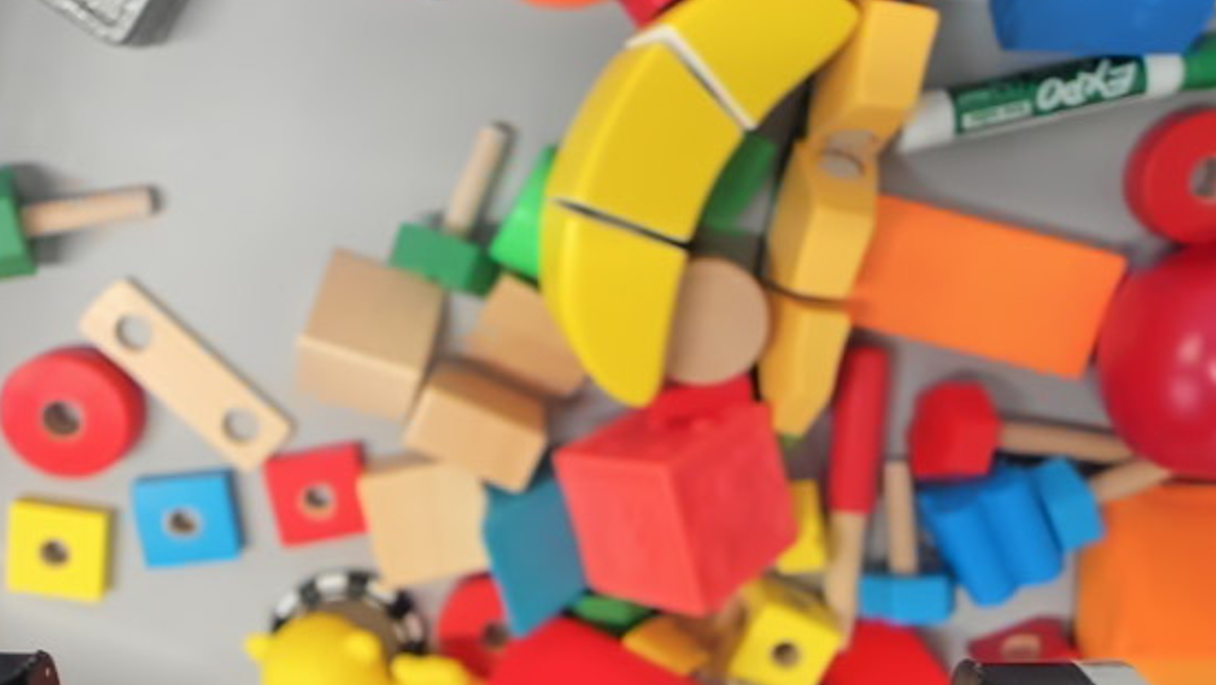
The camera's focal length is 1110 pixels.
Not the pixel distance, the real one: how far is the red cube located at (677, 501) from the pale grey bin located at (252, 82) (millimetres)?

around 206 millimetres

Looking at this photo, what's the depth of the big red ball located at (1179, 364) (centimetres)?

around 36.5 centimetres

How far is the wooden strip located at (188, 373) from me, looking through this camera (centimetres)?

around 41.3 centimetres

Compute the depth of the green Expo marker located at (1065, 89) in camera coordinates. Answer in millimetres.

around 383 millimetres

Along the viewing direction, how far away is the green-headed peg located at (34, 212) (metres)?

around 0.380 metres

